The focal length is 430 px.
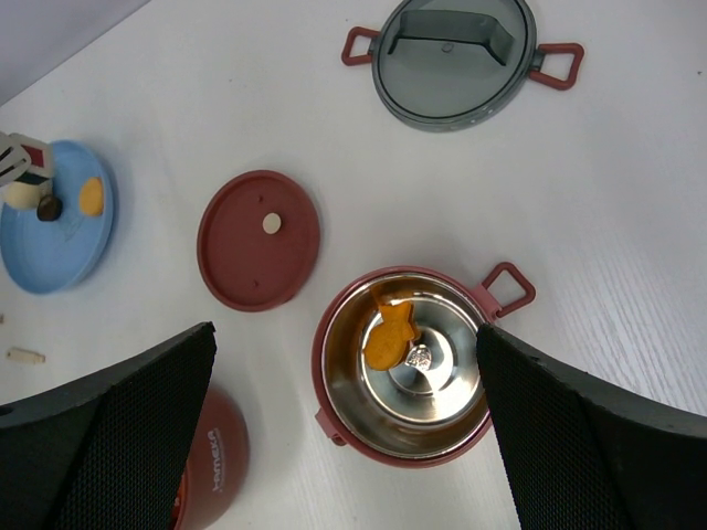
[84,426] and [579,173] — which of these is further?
[579,173]

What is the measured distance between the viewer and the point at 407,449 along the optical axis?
31.9cm

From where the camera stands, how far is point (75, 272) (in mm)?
538

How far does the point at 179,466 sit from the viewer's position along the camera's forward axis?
11.8 cm

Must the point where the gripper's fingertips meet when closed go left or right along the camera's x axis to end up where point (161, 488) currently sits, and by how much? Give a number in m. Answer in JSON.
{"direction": "left", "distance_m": 0.044}

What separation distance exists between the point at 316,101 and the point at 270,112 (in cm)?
5.6

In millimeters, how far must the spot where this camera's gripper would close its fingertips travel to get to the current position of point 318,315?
268

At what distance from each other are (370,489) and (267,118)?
0.381 m

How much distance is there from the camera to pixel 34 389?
0.549m

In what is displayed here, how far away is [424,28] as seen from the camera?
1.182ft

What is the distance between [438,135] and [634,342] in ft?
0.761

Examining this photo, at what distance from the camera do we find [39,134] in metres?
0.610

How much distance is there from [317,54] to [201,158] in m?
0.173

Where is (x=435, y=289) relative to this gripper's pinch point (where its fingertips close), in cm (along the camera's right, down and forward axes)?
(6.9, -0.3, 19.5)

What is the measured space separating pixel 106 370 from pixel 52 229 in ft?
1.910

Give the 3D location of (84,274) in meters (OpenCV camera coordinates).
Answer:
(-0.326, 0.007, 0.520)

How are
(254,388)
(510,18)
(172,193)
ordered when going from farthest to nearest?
1. (172,193)
2. (254,388)
3. (510,18)

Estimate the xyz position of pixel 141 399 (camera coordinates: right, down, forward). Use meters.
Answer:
(-0.047, 0.029, 0.096)

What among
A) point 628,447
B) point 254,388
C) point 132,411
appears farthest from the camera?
point 254,388

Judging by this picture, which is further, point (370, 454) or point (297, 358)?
point (297, 358)

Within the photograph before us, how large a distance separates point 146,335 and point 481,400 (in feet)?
1.219

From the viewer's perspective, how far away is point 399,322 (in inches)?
14.30

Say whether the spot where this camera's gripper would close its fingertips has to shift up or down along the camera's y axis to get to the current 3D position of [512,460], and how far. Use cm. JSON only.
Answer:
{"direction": "down", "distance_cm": 3.2}

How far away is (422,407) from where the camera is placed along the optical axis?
36.0 cm

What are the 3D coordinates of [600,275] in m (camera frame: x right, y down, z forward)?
(0.190, 0.005, 0.330)

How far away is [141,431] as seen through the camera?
9.6 centimetres
